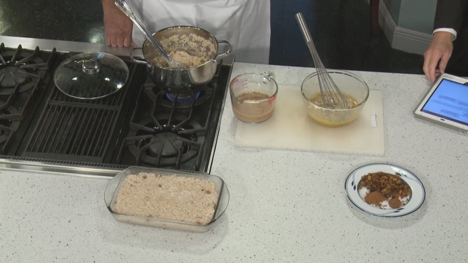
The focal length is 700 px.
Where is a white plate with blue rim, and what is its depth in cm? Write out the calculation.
Position in the image: (391, 170)
Opposite edges: (344, 185), (425, 196)
Apparent size = √((425 - 344)² + (196 - 185)²) = 82 px
Real size ≈ 20.1 cm
Depth = focal length · real size / apparent size = 700 · 20.1 / 82 = 171.6 cm
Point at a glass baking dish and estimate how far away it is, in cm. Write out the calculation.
Position in the image: (164, 223)
Opposite edges: (105, 195), (226, 204)
Apparent size = √((226 - 105)² + (204 - 195)²) = 121 px
Real size ≈ 29.2 cm
Depth = focal length · real size / apparent size = 700 · 29.2 / 121 = 168.9 cm
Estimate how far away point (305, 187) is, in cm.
175.2
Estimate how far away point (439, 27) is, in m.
2.168
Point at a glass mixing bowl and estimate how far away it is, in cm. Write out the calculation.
Position in the image: (346, 88)
Opposite edges: (304, 103), (368, 92)
Apparent size = √((368 - 304)² + (103 - 92)²) = 65 px
Real size ≈ 17.9 cm
Depth = focal length · real size / apparent size = 700 · 17.9 / 65 = 192.8 cm
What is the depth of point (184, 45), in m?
2.052
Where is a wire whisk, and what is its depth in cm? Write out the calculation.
Position in the image: (322, 73)
Opposite edges: (296, 13), (338, 108)
Apparent size = √((338 - 296)² + (108 - 13)²) = 104 px
Real size ≈ 28.5 cm
Depth = focal length · real size / apparent size = 700 · 28.5 / 104 = 191.8 cm
